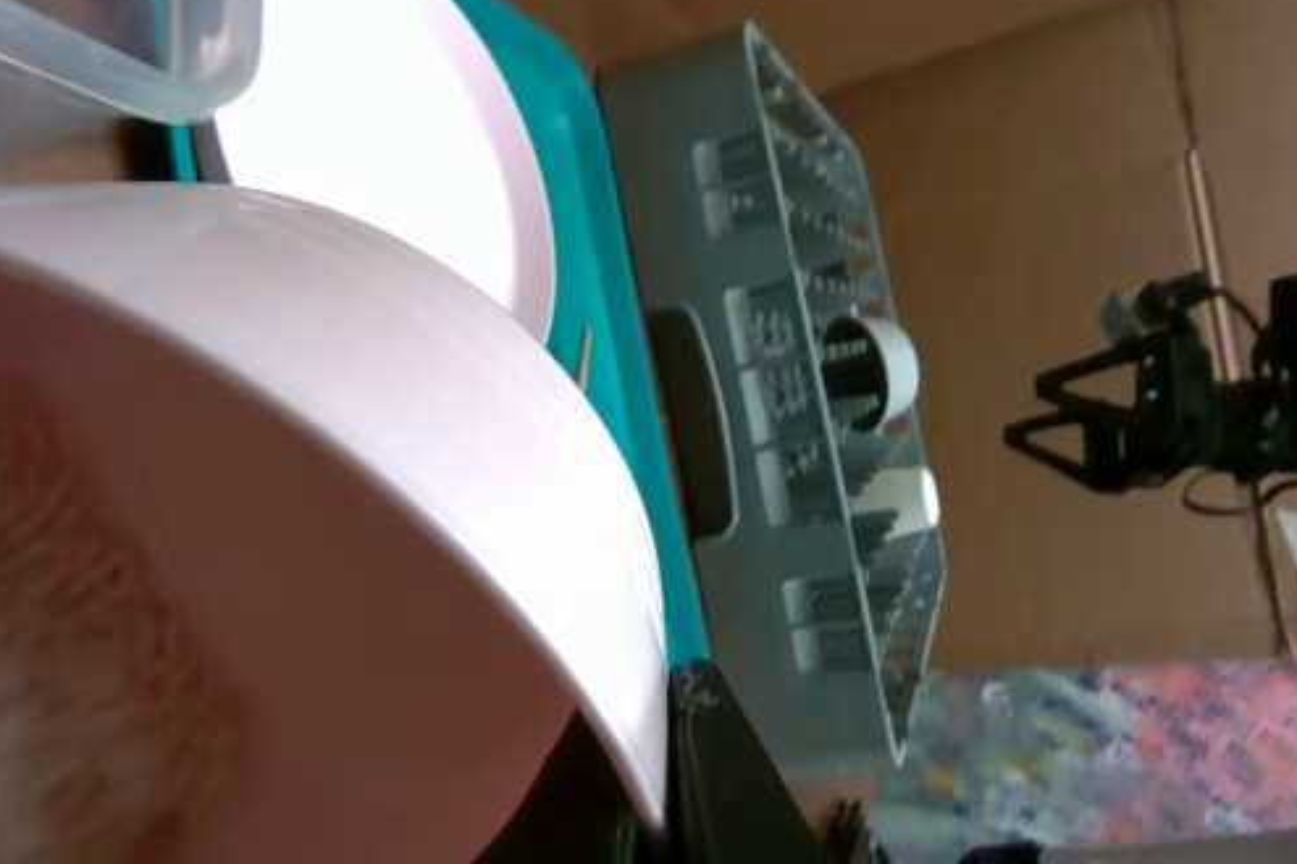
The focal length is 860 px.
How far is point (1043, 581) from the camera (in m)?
1.054
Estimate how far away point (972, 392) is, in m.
1.074
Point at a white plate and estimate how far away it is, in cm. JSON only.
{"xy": [371, 127], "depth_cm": 32.2}
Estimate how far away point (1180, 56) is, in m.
0.977
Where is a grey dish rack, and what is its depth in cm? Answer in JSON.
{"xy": [744, 185], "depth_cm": 54.0}
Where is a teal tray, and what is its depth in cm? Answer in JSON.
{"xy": [597, 308], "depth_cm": 48.3}
